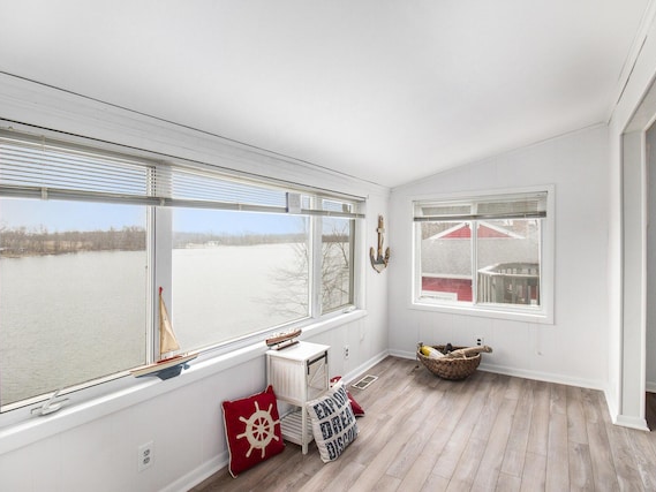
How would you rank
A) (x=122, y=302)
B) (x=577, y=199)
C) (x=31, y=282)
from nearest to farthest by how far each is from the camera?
1. (x=31, y=282)
2. (x=122, y=302)
3. (x=577, y=199)

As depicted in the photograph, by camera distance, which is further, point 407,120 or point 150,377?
point 407,120

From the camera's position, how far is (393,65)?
74.8 inches

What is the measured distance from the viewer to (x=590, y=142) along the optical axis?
12.2ft

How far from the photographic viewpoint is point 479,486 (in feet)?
7.37

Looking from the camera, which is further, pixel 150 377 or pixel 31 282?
pixel 150 377

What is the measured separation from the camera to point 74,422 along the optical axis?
65.4 inches

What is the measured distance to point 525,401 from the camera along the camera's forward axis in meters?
3.42

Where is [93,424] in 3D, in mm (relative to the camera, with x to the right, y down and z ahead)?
(-1082, 825, 1741)

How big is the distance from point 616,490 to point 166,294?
9.27 feet

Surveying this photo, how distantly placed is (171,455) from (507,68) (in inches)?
113

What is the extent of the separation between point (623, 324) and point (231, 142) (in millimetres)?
3160

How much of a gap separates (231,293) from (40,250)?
1196mm

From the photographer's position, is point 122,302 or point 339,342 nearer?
point 122,302

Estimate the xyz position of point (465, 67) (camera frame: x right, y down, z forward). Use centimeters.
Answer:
(74, -97, 207)

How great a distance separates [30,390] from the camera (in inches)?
64.8

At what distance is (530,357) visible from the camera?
3.99 m

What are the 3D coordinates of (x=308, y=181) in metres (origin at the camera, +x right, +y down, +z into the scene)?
(-0.17, -0.54, 3.20)

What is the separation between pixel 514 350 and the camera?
13.3ft

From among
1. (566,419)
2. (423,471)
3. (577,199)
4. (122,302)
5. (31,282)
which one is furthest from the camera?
(577,199)

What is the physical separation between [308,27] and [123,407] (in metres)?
1.92

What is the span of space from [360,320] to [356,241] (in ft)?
2.82

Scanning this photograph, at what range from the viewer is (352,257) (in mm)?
4172
